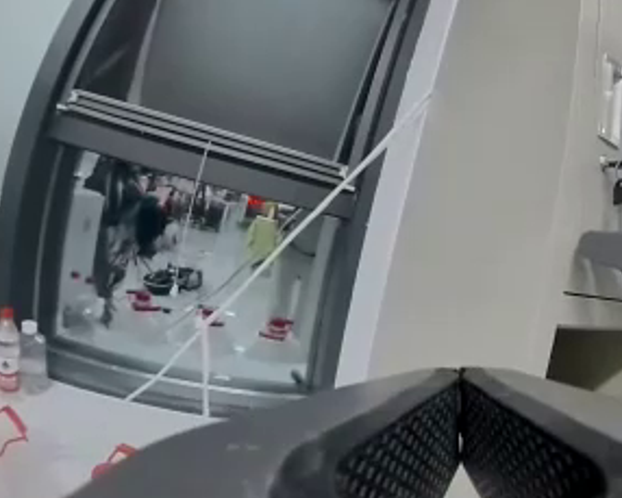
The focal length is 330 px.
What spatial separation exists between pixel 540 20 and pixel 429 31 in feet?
2.046

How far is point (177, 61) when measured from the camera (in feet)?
3.232

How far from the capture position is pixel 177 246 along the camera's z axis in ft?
3.500

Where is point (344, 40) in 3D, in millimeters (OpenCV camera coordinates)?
(63, -667, 958)

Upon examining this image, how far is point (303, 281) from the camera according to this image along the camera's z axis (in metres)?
1.086

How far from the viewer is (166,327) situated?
43.39 inches

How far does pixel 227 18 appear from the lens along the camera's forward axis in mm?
952

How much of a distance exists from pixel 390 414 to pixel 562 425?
1.71 inches

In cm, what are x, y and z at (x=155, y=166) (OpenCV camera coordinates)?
(-41.3, -19.9, 88.8)

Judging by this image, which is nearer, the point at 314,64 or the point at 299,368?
the point at 314,64

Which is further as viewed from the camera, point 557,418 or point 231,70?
point 231,70

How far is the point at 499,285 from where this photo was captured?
298mm

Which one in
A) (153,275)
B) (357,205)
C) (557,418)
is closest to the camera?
(557,418)

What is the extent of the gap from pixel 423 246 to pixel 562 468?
0.476 meters

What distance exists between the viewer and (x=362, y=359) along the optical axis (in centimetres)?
79.3

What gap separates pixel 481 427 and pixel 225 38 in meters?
1.163

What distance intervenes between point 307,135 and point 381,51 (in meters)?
0.351

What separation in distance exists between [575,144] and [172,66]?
1128mm

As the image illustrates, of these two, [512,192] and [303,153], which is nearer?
[512,192]

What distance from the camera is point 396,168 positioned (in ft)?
2.575

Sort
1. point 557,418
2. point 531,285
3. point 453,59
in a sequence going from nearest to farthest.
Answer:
point 557,418, point 531,285, point 453,59

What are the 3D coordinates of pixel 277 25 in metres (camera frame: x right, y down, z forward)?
(-0.156, -0.685, 0.949)

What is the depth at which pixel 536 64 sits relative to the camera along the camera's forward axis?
0.280m
